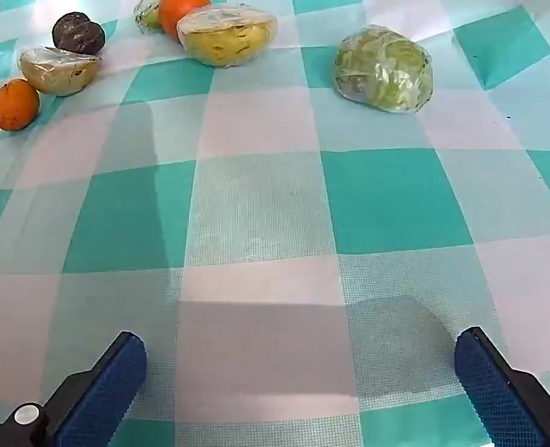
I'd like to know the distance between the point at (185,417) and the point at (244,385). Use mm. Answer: It comes to 22 mm.
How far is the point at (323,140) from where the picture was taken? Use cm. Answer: 17.1 cm.
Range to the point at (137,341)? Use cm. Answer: Approximately 10.7 cm.
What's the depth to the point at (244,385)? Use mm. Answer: 106 mm, roughly.
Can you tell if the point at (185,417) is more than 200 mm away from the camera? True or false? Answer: False
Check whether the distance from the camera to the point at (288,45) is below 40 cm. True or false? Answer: True
